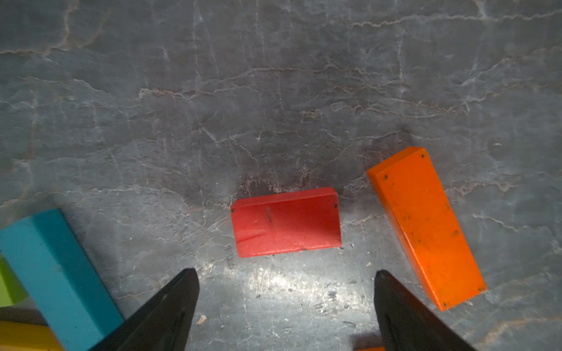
1. For this image, determine the depth of the orange block seen at (x=425, y=228). Report lengths in m. Answer in a sentence.
The depth of the orange block seen at (x=425, y=228) is 0.109m.
2. Tell me if the red block seen at (x=285, y=222) is farther away than point (x=236, y=325). (Y/N)
N
3. Estimate the distance between the camera and point (x=161, y=337). Report lengths in m. Answer in a sentence.
Seen from the camera, point (x=161, y=337) lies at a depth of 0.075m.
4. Kindly provide the distance between the orange block seen at (x=425, y=228) and point (x=161, y=337). Report lengths in m. Answer in a sentence.
Going straight from the orange block seen at (x=425, y=228) to point (x=161, y=337) covers 0.134m.
5. What's the camera's distance to point (x=217, y=215)? Report lengths in m. Answer in a sentence.
Looking through the camera, point (x=217, y=215) is about 0.126m away.
6. i need the depth for point (x=193, y=250)
Report lengths in m. Answer in a sentence.
The distance between the lens and point (x=193, y=250) is 0.130m.
